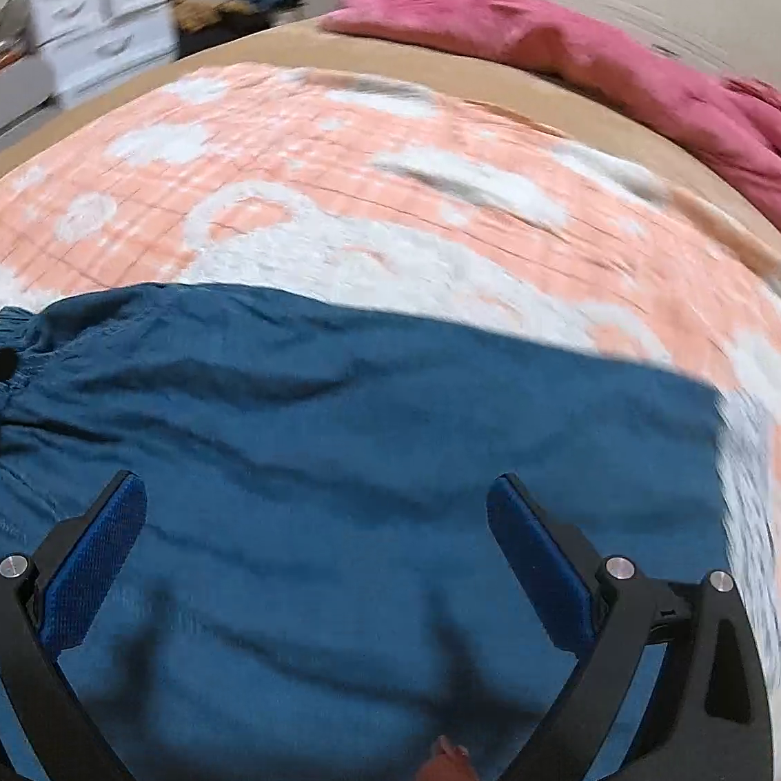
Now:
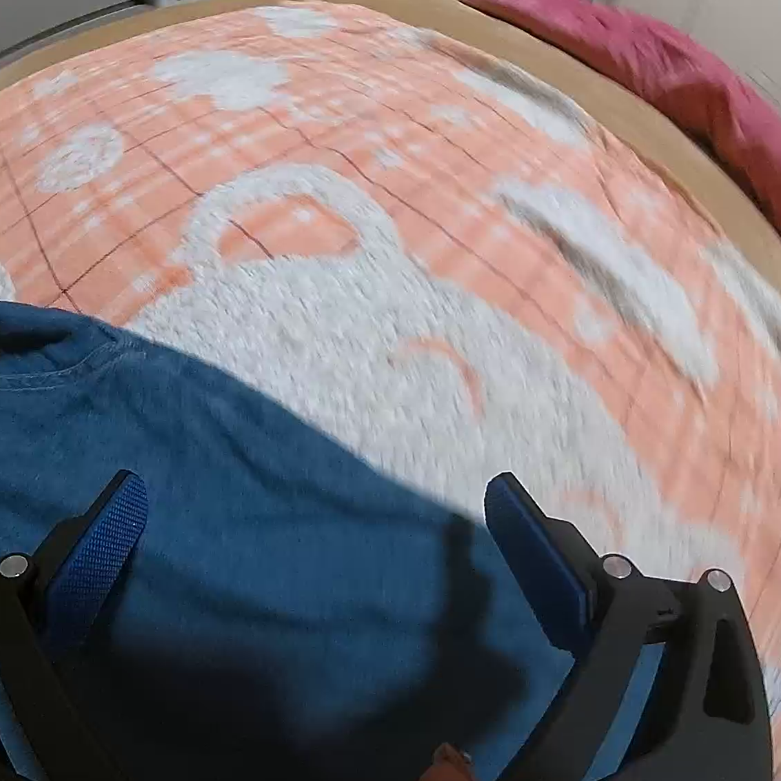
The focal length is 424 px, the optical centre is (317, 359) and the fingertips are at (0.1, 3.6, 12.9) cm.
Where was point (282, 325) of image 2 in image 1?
[260, 262]
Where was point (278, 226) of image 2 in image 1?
[240, 217]
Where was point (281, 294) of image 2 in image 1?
[254, 248]
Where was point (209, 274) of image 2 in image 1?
[209, 250]
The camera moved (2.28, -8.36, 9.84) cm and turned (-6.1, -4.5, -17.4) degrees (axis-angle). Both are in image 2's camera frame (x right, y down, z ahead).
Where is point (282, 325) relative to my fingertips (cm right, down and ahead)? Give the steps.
In image 1: (260, 262)
Lens distortion: small
Without the rotation = (260, 262) rotated by (6.1, 4.5, 17.4) degrees = (331, 206)
Disparity in y = 206 - 325 = -119 px
Pixels from centre = 206 - 359 = -153 px
Depth = (focal length × move down - pixels from centre × move ahead) / disparity = (424 × (-8.36) - (-153) × 9.84) / (-119) = (-3544.64 - (-1505.52)) / (-119) = -2039.12 / (-119) = 17.1 cm
Right of the camera = (x - centre x) × depth / focal length = (282 - 317) × 17.1 / 424 = -1.4 cm
Down from the camera = (y - centre y) × depth / focal length = (325 - 359) × 17.1 / 424 = -1.4 cm
Offset = (right, down, depth) - fingertips = (-1.4, -1.4, 17.1) - (0.1, 3.6, 12.9) = (-1.5, -5.0, 4.2) cm
Between the fingers? no
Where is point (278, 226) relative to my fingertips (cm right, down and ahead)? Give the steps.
In image 1: (240, 217)
Lens distortion: too large to triangulate
Depth ≈ 19.4 cm
Right of the camera ≈ -1.9 cm
Down from the camera ≈ -6.3 cm
Offset = (right, down, depth) - fingertips = (-1.9, -6.3, 19.4) - (0.1, 3.6, 12.9) = (-2.0, -9.9, 6.5) cm
Between the fingers? no
